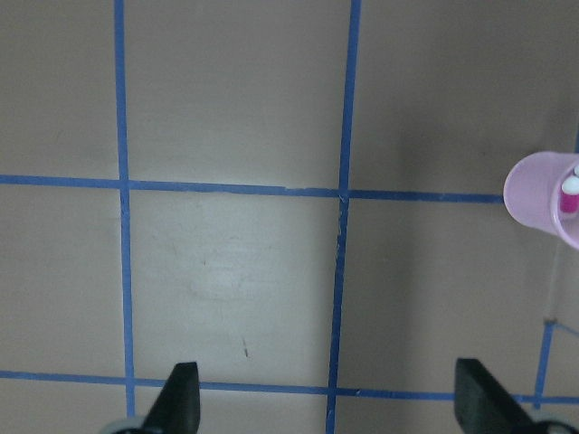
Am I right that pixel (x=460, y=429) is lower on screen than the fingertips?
Yes.
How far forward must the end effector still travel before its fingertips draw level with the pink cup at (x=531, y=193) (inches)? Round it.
10 inches ahead.
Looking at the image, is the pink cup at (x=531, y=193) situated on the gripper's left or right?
Right, that's it.
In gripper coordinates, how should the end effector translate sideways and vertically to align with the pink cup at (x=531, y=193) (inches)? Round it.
It's 8 inches right and 2 inches up in the gripper's frame.
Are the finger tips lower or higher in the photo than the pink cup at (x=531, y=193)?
The finger tips are lower in the photo.
